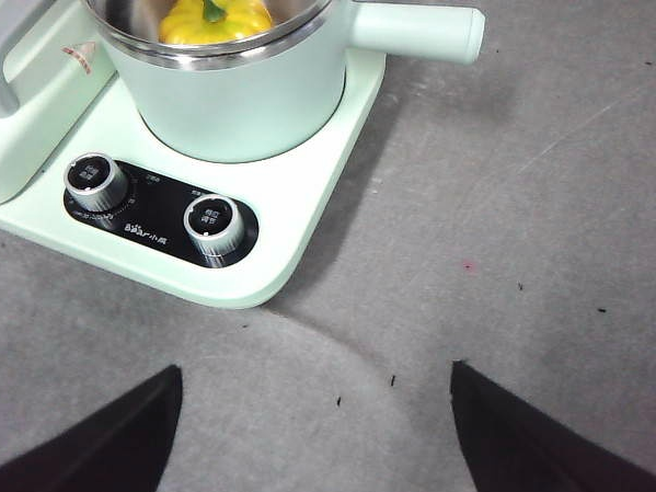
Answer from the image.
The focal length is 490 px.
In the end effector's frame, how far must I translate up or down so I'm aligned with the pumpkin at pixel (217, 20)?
0.101 m up

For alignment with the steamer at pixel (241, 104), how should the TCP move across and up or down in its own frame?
0.043 m left; 0.053 m up

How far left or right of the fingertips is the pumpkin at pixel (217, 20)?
0.063 m left

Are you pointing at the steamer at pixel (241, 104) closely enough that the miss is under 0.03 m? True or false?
false

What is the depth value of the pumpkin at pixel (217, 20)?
0.320 m

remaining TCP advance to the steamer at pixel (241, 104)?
0.198 m

